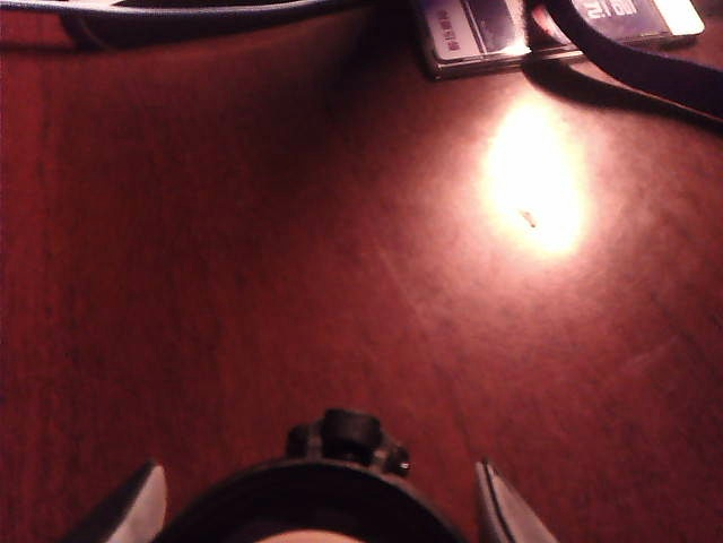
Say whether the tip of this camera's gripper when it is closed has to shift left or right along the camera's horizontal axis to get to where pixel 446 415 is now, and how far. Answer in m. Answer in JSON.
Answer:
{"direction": "right", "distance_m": 0.029}

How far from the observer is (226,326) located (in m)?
0.14

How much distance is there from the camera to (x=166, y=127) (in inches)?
6.74

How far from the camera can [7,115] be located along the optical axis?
171mm

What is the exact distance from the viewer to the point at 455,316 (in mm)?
144

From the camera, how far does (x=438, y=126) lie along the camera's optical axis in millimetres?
175

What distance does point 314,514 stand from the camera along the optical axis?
0.09m

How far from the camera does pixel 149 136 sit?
0.555 ft

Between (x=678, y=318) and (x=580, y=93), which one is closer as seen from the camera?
(x=678, y=318)

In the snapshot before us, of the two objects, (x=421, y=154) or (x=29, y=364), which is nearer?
(x=29, y=364)

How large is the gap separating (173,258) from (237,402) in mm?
47

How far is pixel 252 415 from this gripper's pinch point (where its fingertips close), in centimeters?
3.9

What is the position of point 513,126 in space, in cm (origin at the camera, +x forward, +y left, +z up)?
(17.7, -5.0, 4.9)

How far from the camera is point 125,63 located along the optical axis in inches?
7.23

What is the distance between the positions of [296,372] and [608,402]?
0.08m

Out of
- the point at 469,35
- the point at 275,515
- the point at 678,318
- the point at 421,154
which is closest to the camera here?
the point at 275,515

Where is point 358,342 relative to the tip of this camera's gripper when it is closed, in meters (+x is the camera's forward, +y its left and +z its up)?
(0.043, -0.006, 0.018)

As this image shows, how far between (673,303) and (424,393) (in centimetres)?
7.7

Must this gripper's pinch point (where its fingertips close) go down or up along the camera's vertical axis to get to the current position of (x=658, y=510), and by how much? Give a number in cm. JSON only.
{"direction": "down", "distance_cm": 2.0}

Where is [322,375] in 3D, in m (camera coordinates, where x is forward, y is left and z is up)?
(0.135, 0.012, -0.028)

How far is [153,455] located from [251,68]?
0.13 metres

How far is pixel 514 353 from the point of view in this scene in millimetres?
139

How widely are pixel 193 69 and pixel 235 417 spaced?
0.12 meters

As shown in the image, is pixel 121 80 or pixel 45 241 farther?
pixel 121 80

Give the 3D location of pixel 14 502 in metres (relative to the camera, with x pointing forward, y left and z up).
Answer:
(0.119, 0.082, -0.054)

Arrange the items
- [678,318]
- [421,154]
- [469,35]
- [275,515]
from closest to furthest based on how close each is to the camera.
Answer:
[275,515]
[678,318]
[421,154]
[469,35]

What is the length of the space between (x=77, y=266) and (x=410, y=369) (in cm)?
9.8
